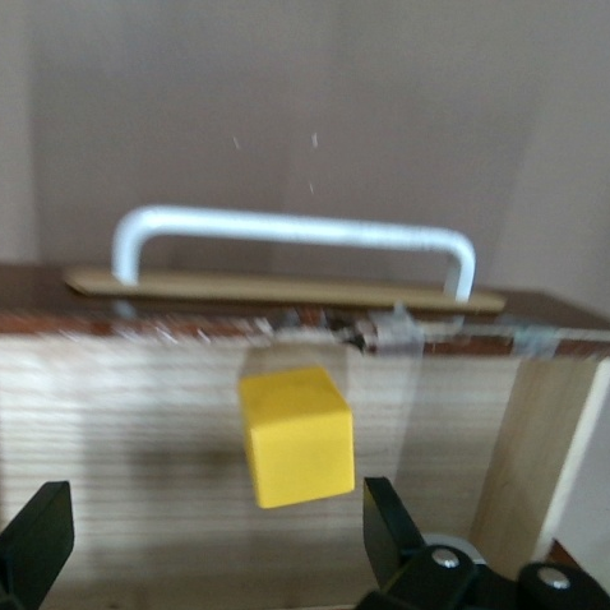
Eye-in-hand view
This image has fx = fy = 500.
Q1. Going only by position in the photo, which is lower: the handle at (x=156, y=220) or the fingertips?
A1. the fingertips

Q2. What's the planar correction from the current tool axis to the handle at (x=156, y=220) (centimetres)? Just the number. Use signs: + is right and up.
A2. [-2.8, 9.1]

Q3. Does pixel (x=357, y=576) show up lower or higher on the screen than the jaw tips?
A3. lower

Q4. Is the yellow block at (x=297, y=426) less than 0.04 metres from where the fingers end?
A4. no

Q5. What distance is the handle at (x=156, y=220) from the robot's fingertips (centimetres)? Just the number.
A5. 10.8

